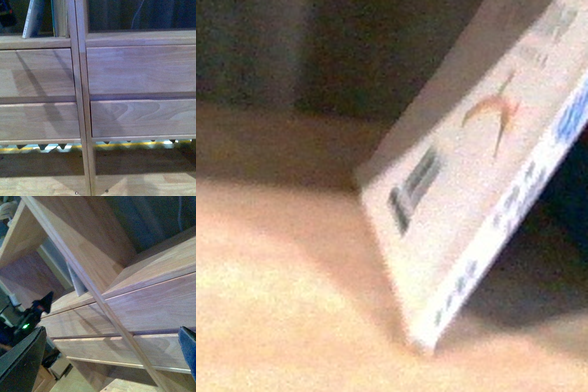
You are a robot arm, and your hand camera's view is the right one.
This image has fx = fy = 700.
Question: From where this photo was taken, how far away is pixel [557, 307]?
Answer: 27.4 cm.

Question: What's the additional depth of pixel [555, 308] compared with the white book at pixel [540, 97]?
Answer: 5.4 cm.

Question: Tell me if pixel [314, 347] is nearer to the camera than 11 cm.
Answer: No.

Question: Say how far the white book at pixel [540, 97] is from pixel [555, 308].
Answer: 9.3 cm.

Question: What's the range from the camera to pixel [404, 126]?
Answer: 34.3 cm.

